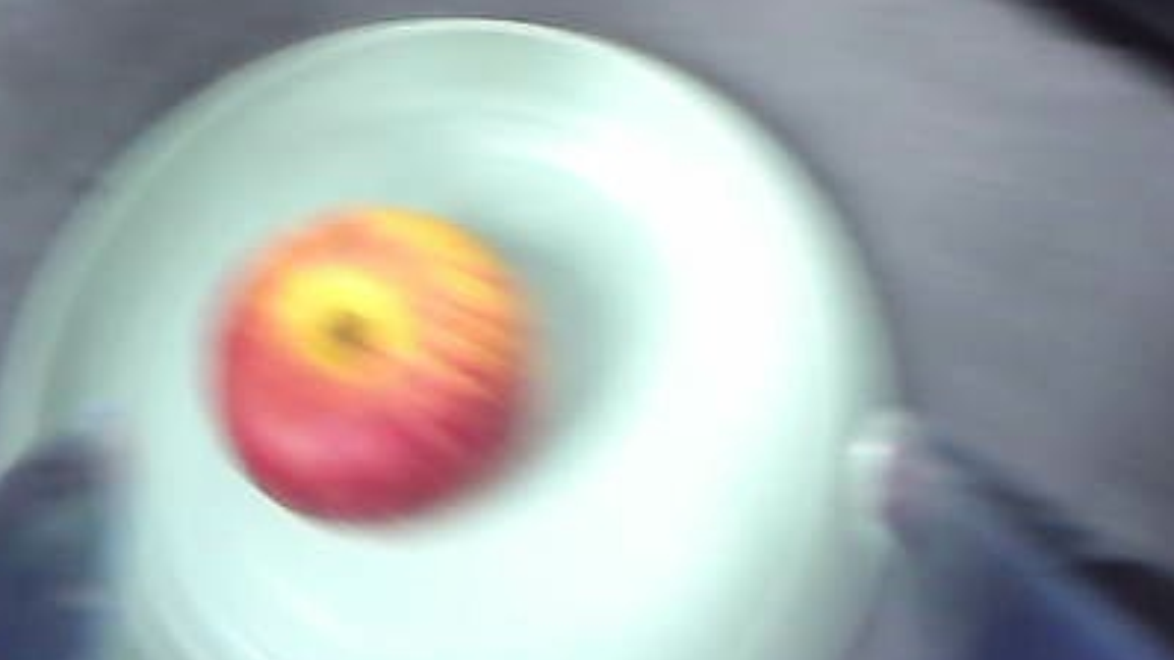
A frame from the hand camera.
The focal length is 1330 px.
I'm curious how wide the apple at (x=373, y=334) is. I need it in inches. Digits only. 2.4
